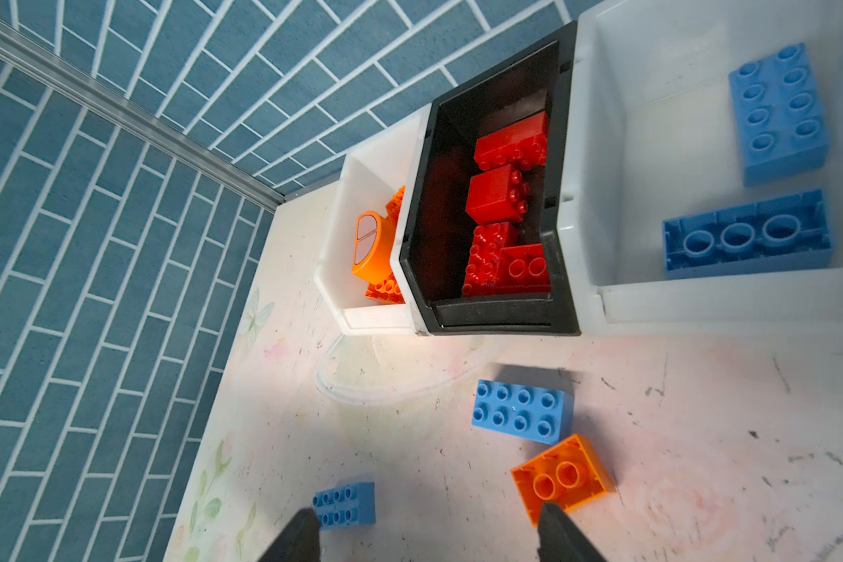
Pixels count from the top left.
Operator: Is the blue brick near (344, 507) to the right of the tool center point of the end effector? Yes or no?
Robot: no
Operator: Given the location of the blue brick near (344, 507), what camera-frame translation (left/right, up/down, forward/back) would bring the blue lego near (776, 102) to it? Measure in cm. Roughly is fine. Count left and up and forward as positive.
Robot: (+26, -27, +12)
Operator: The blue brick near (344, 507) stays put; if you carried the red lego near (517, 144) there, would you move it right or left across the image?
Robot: left
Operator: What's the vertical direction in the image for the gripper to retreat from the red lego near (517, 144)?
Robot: down
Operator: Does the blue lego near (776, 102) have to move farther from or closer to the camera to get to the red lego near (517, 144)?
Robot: farther
